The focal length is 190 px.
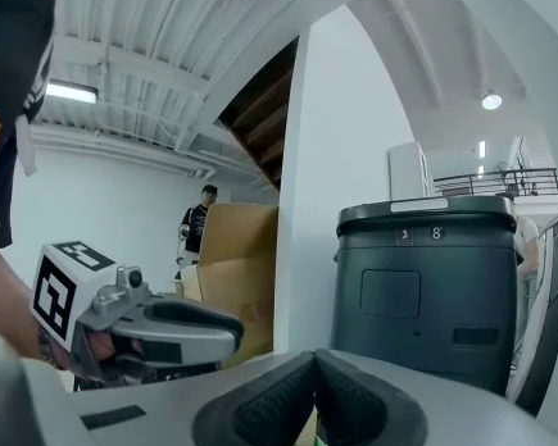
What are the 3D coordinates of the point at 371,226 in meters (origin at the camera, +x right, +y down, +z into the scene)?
(0.246, 0.004, 0.483)

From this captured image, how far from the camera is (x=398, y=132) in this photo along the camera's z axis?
175.2 centimetres

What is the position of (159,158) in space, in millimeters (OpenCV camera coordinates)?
(-1723, -952, 2672)

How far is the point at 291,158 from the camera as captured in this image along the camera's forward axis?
773 mm

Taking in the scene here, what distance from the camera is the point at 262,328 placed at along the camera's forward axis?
0.793m

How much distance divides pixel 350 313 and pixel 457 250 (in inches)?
12.74

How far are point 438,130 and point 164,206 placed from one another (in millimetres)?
5490

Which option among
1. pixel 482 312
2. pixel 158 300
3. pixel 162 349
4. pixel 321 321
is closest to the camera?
pixel 162 349

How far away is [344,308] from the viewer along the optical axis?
49.2 centimetres

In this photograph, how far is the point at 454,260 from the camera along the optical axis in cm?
32.3

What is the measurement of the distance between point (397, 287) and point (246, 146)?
7.261ft

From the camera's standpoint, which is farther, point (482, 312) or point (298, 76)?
point (298, 76)

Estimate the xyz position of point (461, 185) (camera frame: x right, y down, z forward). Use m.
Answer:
(4.203, -1.087, 3.377)

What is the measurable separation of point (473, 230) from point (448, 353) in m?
0.302

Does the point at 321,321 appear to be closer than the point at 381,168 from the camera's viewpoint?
Yes

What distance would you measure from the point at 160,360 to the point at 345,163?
3.416ft

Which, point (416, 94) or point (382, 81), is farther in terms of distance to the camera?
point (416, 94)

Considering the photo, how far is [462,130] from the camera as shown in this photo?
2934mm

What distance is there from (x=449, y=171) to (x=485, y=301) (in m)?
5.060

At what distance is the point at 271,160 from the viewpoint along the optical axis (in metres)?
2.290

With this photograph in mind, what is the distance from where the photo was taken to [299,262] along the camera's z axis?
685mm

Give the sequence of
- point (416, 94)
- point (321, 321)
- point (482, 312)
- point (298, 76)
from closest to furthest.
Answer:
point (482, 312)
point (321, 321)
point (298, 76)
point (416, 94)

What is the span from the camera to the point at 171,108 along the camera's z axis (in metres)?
2.062
